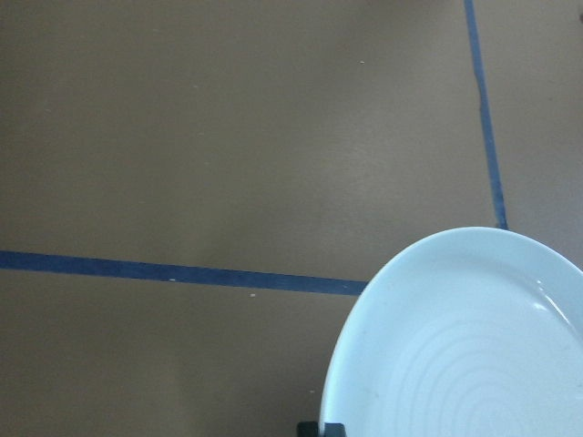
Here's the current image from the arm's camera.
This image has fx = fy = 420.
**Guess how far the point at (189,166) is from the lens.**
Estimated at 10.7 in.

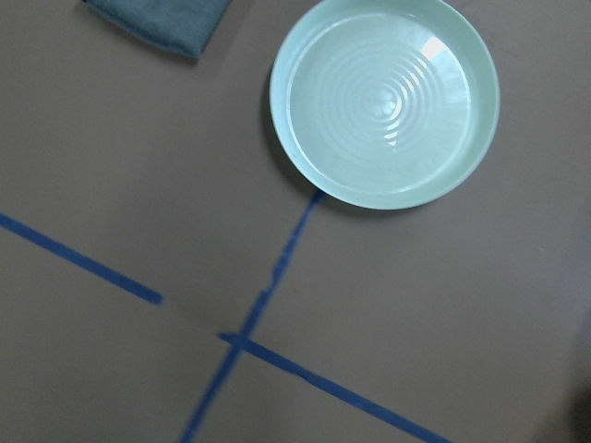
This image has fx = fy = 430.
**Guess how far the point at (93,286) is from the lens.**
Estimated at 13.5 in.

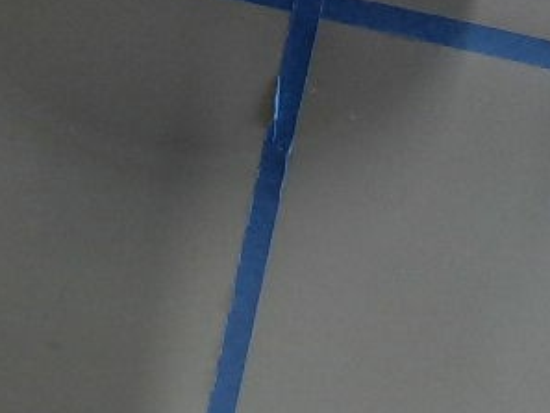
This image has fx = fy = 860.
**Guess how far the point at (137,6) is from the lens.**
Estimated at 12.2 in.

